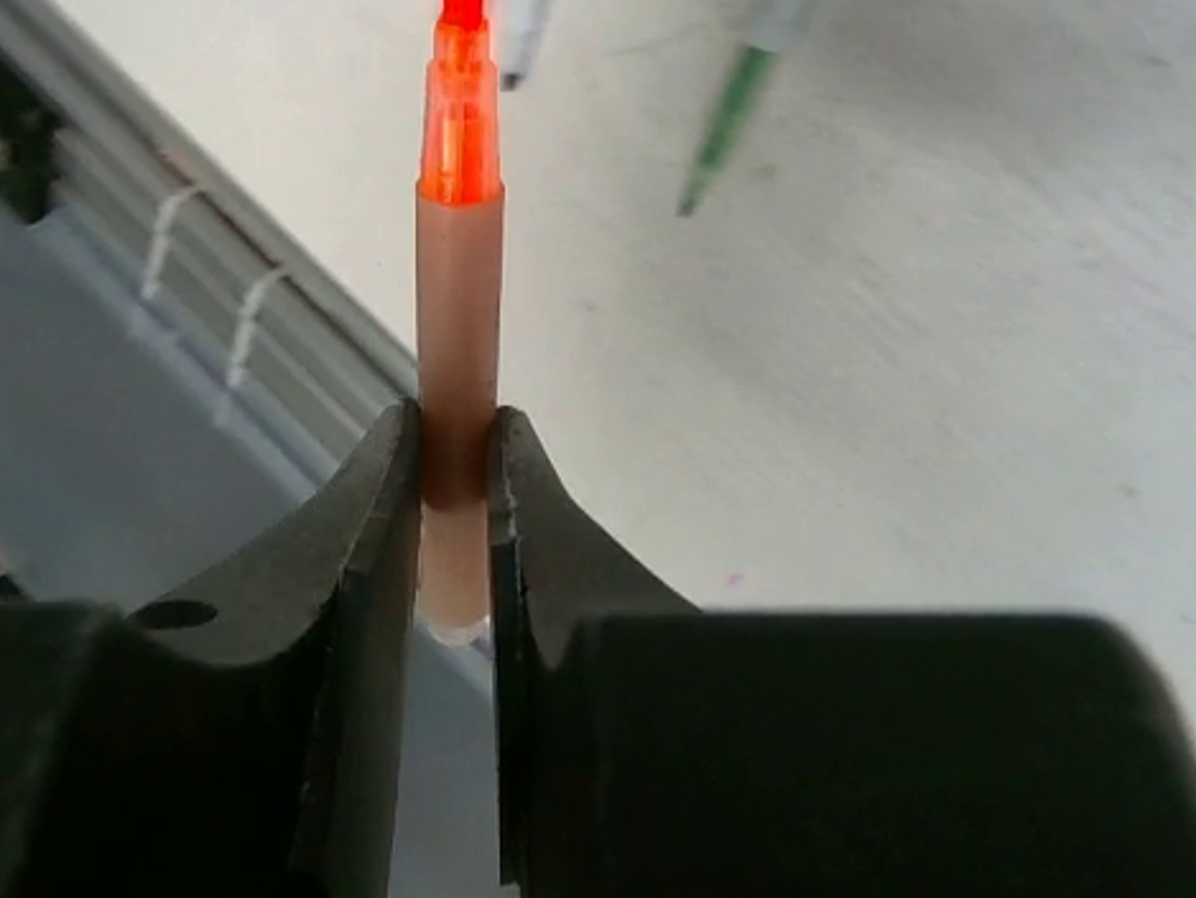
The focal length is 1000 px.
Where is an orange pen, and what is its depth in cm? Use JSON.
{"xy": [462, 192], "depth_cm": 11.9}
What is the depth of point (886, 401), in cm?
22.2
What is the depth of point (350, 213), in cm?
30.2
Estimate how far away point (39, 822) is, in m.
0.03
